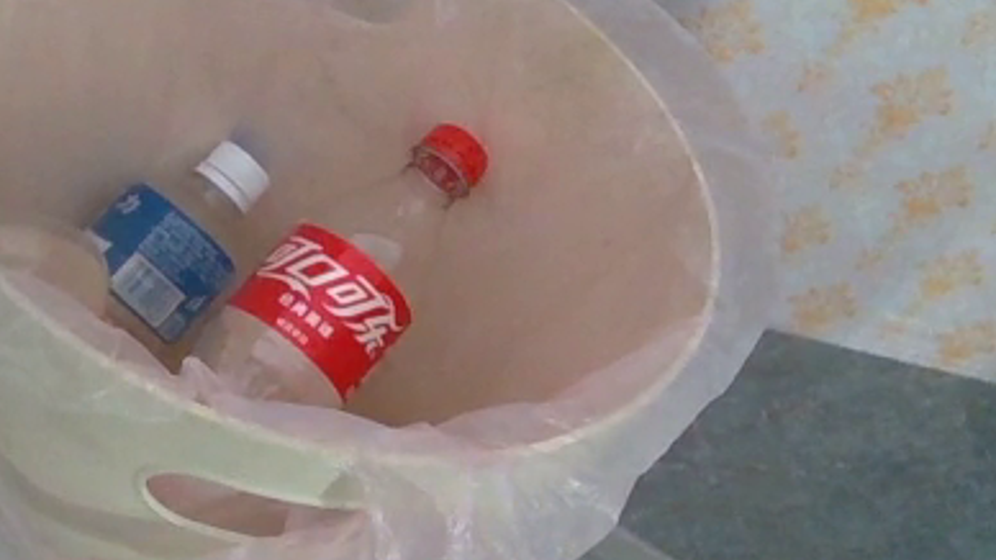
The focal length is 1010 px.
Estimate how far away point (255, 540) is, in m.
0.258
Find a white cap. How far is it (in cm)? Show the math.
Pixel: (232, 170)
Opposite edges: (211, 151), (261, 196)
Span in pixels = sqrt((261 - 211)^2 + (196 - 151)^2) = 67 px
Physical span: about 3.0 cm
Distance from the camera = focal length * physical span / span in pixels = 1010 * 3.0 / 67 = 45.2 cm
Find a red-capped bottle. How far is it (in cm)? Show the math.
Pixel: (319, 314)
Opposite edges: (306, 221), (411, 312)
Span in pixels = sqrt((411 - 306)^2 + (312 - 221)^2) = 139 px
Physical span: about 5.4 cm
Distance from the camera = focal length * physical span / span in pixels = 1010 * 5.4 / 139 = 39.2 cm
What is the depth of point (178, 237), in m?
0.437
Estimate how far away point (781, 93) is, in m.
0.629
